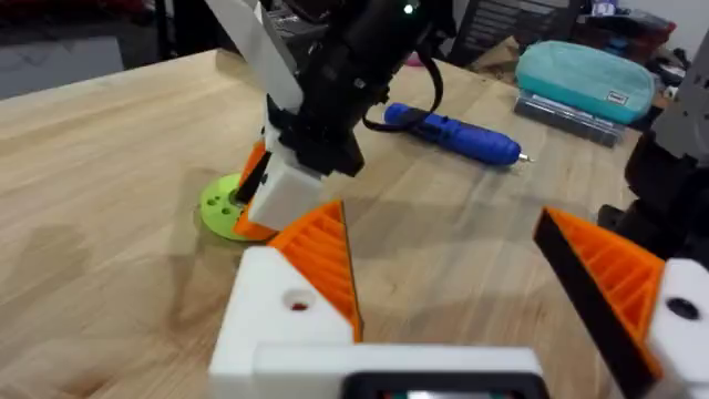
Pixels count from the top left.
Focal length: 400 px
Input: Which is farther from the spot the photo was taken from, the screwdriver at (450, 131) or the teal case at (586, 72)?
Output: The teal case
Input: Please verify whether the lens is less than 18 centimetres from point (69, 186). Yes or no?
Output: No
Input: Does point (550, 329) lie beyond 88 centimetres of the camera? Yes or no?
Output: No
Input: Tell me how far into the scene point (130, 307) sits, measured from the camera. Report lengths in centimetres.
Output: 30.8 centimetres
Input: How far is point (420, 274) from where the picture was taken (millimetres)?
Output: 393 millimetres
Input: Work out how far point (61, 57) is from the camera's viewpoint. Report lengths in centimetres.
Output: 129.0 centimetres
